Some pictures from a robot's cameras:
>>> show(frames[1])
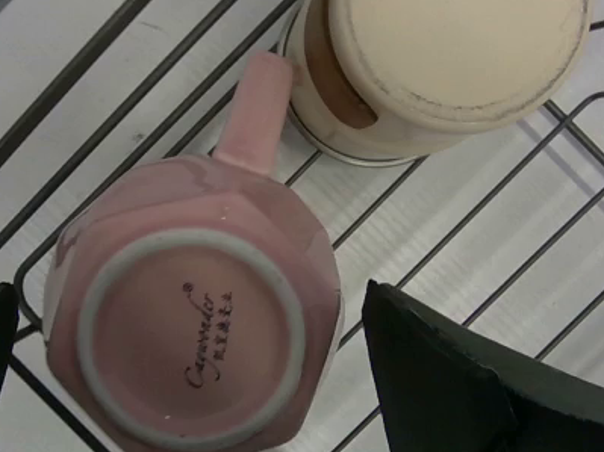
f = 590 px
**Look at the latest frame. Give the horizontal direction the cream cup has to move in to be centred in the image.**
Left

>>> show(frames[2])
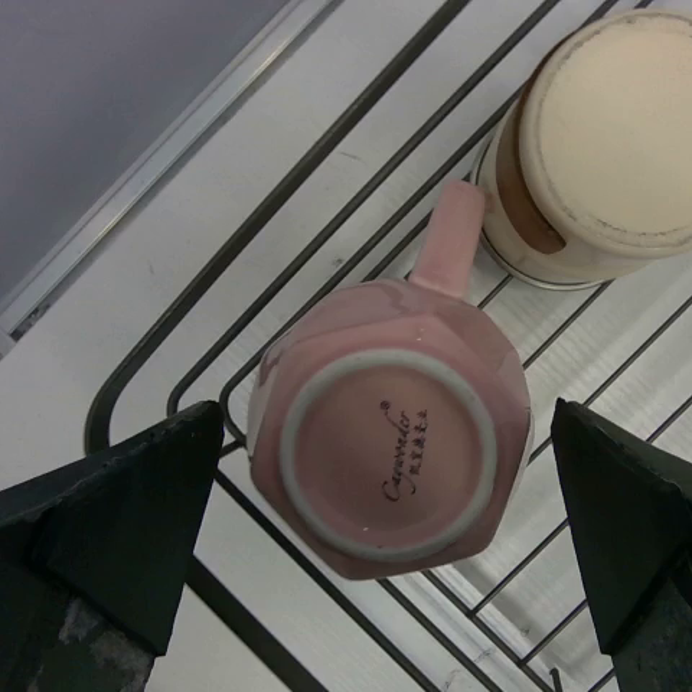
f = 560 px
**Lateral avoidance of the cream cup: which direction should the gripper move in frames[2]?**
Left

